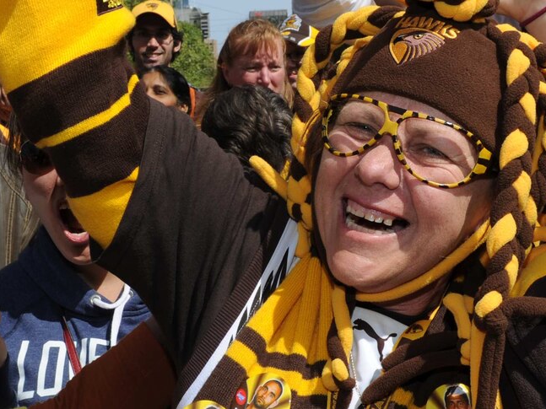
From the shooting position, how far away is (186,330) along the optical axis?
174 cm

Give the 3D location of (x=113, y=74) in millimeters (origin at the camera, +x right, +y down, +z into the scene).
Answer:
(-291, -237, 1547)

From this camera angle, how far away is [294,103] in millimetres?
1890

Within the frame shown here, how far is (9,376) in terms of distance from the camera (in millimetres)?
2290

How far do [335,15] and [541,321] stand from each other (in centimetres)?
277

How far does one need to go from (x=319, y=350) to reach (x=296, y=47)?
3093 mm

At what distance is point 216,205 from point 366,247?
0.31 m

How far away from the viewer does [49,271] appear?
249cm

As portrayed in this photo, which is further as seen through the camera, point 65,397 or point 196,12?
point 196,12

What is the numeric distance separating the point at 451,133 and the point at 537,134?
192mm

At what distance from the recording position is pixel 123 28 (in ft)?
5.13

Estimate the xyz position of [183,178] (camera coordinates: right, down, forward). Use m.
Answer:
(-0.18, -0.05, 1.66)

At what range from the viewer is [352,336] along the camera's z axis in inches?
66.4

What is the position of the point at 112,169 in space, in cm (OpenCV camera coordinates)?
(-30, -6, 156)

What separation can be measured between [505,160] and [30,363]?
1.46 m

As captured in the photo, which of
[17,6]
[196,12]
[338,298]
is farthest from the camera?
[196,12]

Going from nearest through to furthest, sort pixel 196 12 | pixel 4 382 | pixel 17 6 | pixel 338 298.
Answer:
1. pixel 17 6
2. pixel 338 298
3. pixel 4 382
4. pixel 196 12

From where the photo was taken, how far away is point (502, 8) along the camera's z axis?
1719mm

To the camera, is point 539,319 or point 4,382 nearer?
point 539,319

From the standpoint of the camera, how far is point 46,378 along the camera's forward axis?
7.76 feet

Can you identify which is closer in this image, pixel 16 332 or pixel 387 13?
pixel 387 13

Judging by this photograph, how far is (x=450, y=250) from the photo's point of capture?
1.70 m

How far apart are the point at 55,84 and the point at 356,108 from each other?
59 centimetres
